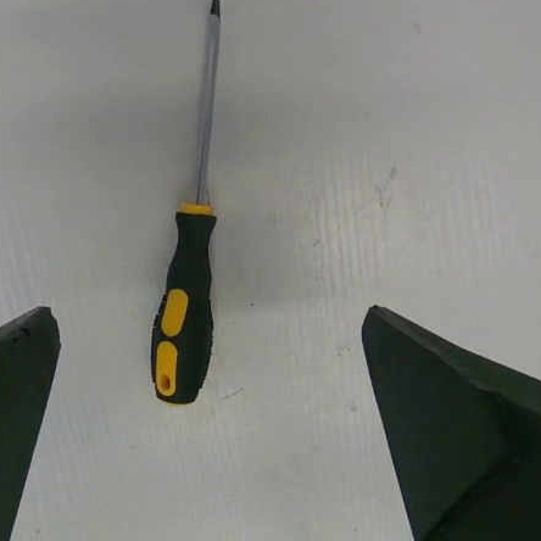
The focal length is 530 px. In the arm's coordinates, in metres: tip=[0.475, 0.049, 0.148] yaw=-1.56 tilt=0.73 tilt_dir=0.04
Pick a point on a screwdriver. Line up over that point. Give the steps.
Screwdriver: pixel (184, 323)
Where the gripper would land: (222, 251)
Error right in the picture ≈ -0.017 m
Error up in the picture ≈ -0.031 m
Picture right, in the arm's axes = (cos(yaw), sin(yaw)) = (cos(-1.56), sin(-1.56)) = (0.011, -1.000)
Picture up, in the arm's axes = (-sin(yaw), cos(yaw)) = (1.000, 0.011)
Move = error right · picture right + error up · picture up = -0.017 · (0.011, -1.000) + (-0.031) · (1.000, 0.011) = (-0.031, 0.017) m
Target = tip + move = (0.475, 0.049) + (-0.031, 0.017) = (0.444, 0.066) m
Distance to move = √((-0.031)² + 0.017²) = 0.035 m
Lined up already (within 0.02 m)? 0.035 ≥ 0.02, so no
